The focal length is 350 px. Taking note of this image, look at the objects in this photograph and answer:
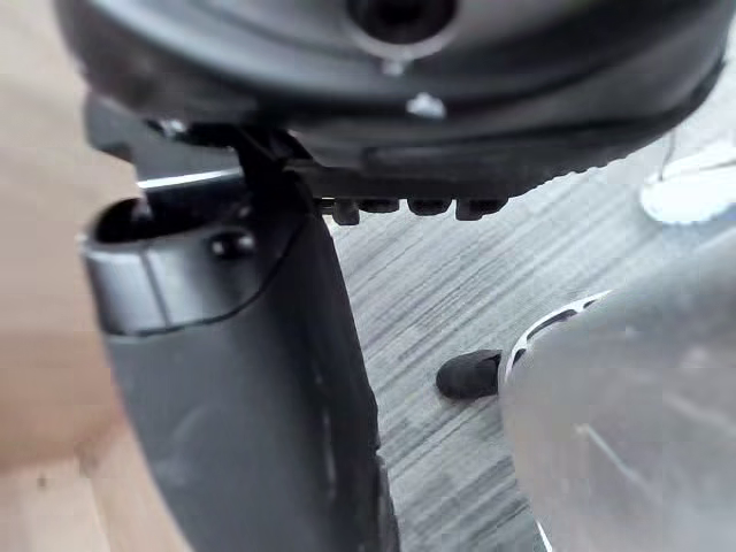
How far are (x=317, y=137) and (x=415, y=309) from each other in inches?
22.90

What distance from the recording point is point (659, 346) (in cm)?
13.9

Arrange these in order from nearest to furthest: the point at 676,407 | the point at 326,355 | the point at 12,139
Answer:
the point at 326,355 < the point at 676,407 < the point at 12,139

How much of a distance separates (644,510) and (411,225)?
56.0 centimetres

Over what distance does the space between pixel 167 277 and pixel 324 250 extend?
0.099 feet

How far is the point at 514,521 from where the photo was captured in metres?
0.516

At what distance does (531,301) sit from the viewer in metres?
0.561

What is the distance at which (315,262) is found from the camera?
0.209 ft

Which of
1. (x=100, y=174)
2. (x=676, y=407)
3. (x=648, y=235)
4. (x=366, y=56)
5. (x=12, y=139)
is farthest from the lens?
(x=648, y=235)

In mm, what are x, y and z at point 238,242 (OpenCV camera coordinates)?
(-19, -6, 47)

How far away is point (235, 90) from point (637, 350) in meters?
0.161

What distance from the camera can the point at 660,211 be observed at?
0.521m

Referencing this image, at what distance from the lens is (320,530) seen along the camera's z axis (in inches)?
2.43

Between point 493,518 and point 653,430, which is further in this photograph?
point 493,518

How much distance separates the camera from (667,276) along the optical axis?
0.111 metres

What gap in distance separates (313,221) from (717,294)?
14.7cm

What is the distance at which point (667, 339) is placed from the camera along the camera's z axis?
13.6cm

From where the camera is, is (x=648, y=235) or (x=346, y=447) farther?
(x=648, y=235)

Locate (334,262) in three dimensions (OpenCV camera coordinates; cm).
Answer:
(-0.9, -0.4, 7.6)

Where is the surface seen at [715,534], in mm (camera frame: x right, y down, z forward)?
(111, 82, 108)

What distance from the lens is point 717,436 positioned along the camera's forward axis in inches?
4.43

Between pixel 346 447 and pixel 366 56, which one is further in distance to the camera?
pixel 346 447

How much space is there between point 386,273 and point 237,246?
610 millimetres
